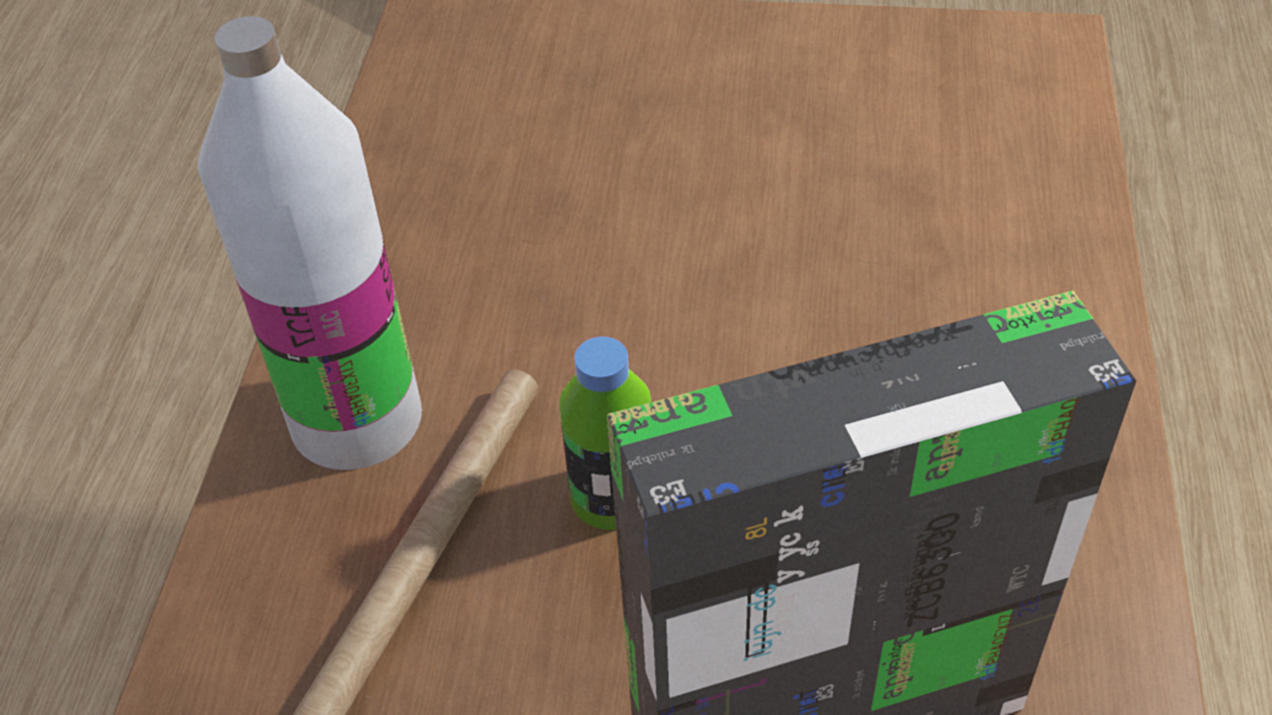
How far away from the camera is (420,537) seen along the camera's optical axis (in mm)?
880

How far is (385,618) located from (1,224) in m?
1.94

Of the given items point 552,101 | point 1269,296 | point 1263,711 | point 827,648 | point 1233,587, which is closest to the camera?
point 827,648

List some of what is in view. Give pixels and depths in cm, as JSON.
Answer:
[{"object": "bottle", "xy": [588, 427], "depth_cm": 83.8}]

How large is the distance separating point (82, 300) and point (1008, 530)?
203.0cm

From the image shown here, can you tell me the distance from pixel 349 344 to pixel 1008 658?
411 mm

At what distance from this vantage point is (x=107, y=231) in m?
2.48

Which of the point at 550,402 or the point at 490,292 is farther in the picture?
the point at 490,292

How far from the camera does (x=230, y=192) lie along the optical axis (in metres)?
0.77

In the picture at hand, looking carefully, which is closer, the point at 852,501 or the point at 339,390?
the point at 852,501

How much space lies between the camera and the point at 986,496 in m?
0.63

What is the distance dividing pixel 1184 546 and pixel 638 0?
3.892ft

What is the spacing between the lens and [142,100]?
2.71m

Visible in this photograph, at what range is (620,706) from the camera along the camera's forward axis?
0.83 meters

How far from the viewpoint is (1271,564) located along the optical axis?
1.97 m

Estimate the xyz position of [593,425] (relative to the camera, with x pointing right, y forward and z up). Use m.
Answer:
(-0.024, 0.837, -0.039)

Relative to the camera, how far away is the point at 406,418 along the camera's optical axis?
3.106 feet

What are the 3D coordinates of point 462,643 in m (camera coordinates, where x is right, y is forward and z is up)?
(-0.102, 0.860, -0.169)
